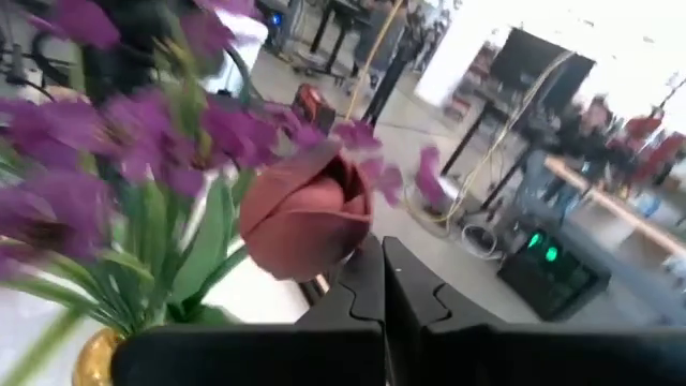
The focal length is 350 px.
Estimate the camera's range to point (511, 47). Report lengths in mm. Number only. 2688
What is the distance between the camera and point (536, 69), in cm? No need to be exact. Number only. 256
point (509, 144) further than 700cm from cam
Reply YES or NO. NO
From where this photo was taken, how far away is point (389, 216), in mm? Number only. 2642
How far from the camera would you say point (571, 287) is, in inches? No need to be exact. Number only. 90
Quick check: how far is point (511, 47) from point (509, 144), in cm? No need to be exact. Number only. 81
